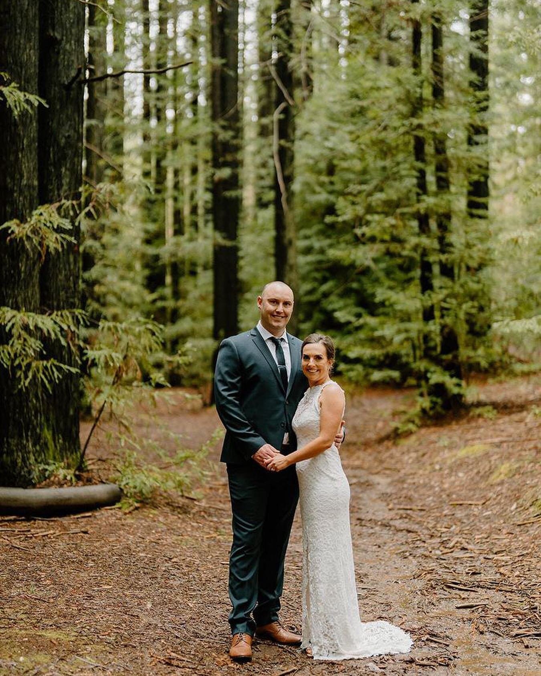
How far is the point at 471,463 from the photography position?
9711 mm

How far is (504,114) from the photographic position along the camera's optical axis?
15.4 metres

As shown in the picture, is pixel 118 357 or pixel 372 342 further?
pixel 372 342

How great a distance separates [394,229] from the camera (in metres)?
12.4

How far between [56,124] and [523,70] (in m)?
8.84

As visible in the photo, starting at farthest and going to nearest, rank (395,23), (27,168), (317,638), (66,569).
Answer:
(395,23)
(27,168)
(66,569)
(317,638)

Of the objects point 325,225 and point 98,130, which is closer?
point 98,130

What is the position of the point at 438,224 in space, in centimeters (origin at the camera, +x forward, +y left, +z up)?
(1252, -300, 204)

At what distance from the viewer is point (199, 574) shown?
20.1 ft

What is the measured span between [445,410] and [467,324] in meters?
1.63

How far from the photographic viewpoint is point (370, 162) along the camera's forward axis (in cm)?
1409

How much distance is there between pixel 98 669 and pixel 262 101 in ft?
71.9

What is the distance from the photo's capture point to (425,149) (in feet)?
41.2

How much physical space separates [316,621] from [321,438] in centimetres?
117

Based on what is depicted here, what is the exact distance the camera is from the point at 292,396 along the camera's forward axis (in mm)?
4766

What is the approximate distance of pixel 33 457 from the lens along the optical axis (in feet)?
24.0

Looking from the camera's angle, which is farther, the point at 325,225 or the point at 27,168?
the point at 325,225

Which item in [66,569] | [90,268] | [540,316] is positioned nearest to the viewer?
[66,569]

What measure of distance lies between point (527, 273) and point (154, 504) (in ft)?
24.4

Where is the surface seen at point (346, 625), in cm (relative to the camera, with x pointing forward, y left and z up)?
(446, -48, -183)

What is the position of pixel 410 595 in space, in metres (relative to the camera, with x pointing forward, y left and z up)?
(5.78, -1.16, -2.12)

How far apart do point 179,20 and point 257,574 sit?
17.2m

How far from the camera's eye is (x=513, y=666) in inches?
169
